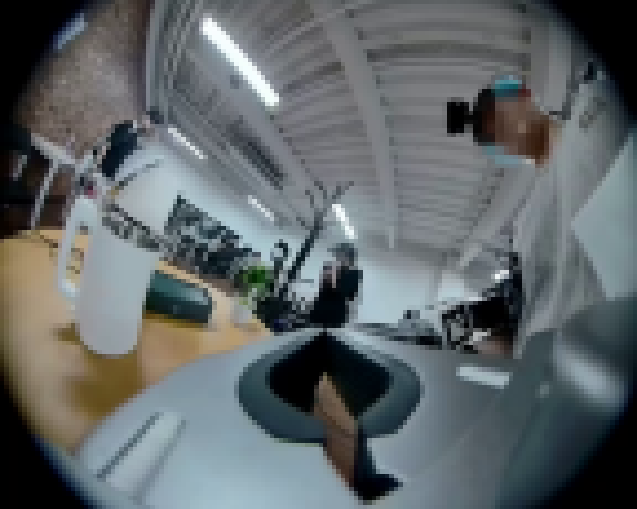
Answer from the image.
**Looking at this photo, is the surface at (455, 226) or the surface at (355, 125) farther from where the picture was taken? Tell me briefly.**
Probably the surface at (455, 226).

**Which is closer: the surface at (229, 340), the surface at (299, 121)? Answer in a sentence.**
The surface at (229, 340) is closer.

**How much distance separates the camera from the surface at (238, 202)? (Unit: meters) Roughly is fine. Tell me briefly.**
4.6 m, roughly.

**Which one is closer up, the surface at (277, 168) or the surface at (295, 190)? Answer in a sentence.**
The surface at (277, 168) is closer.

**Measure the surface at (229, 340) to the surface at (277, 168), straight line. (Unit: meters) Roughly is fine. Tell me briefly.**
Roughly 3.6 m.

